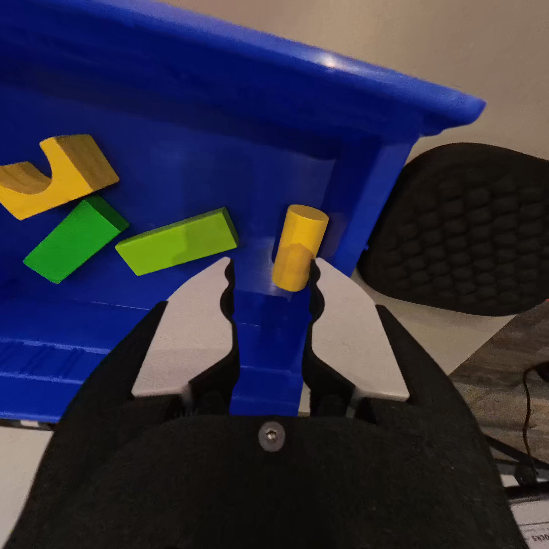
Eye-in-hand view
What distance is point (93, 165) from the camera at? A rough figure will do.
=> 14 centimeters.
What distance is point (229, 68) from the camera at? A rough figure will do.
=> 7 centimeters.
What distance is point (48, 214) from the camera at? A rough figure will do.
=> 18 centimeters.
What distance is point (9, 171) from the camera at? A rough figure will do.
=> 14 centimeters.
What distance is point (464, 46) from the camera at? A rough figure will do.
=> 13 centimeters.
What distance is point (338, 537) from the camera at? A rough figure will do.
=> 4 centimeters.
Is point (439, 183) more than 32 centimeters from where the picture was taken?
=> Nope.
